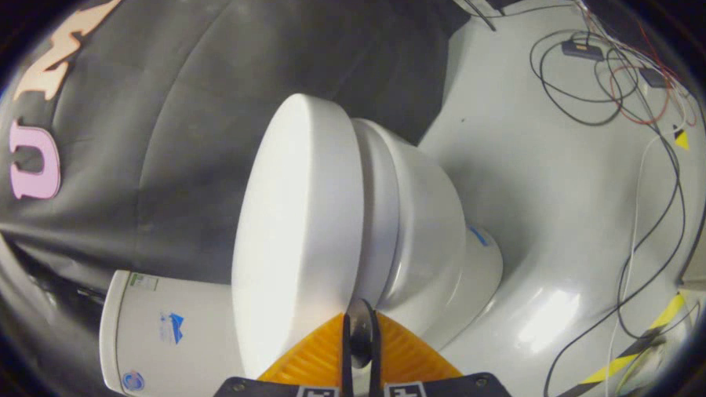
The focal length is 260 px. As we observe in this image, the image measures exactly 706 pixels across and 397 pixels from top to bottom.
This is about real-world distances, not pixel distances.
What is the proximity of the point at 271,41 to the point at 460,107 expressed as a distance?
578 mm

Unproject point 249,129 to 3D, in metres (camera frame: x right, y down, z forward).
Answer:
(-0.256, -0.201, 0.582)

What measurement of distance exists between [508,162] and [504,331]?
0.447 metres

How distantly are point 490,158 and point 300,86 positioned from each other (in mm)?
516

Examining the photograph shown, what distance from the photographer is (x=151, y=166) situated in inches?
20.38

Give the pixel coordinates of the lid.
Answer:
(296,234)

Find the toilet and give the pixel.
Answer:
(426, 230)

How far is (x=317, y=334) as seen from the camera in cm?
10.9

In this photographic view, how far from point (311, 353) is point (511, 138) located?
2.192 ft

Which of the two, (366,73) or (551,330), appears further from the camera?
(366,73)

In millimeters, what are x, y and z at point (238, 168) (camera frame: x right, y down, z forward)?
(-300, -96, 629)

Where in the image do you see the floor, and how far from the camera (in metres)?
(540, 163), 0.466 metres

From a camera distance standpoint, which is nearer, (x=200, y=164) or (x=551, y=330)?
(x=551, y=330)

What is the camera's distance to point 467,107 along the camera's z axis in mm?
685

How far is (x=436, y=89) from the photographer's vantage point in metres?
0.721

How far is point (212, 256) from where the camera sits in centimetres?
74.3

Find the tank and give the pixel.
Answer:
(163, 336)

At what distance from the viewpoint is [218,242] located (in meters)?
0.726

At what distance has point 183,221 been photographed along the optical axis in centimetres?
63.7

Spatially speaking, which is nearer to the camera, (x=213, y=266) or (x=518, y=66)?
(x=518, y=66)

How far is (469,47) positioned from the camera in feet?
2.370
